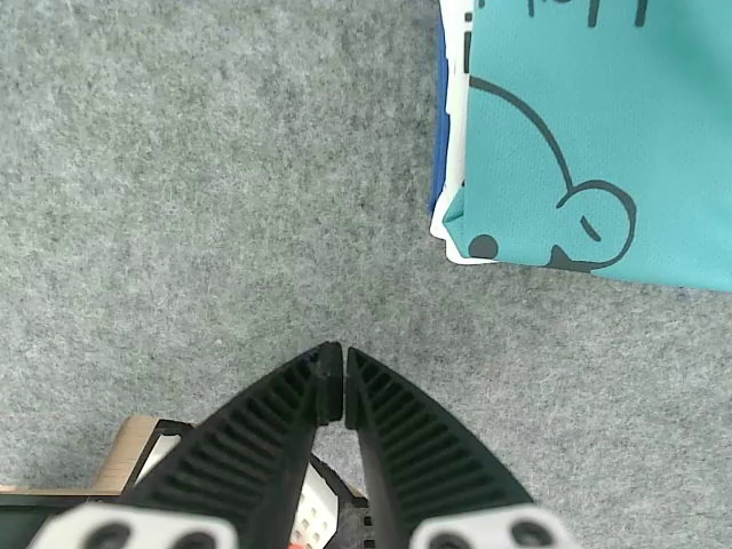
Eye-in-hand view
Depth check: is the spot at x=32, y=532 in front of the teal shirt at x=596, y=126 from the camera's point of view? nope
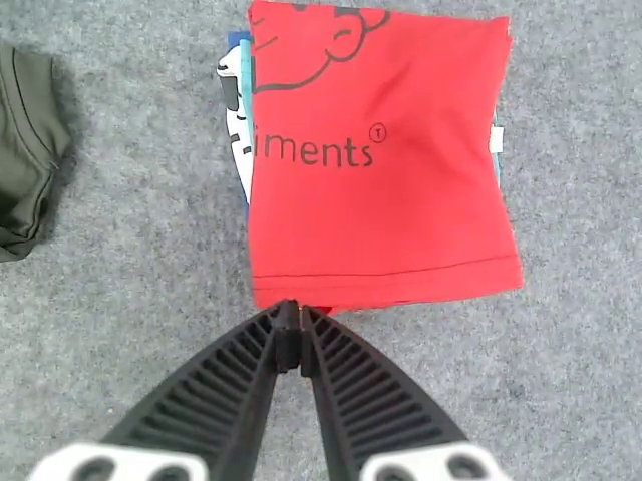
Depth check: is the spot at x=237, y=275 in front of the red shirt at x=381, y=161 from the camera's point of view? nope
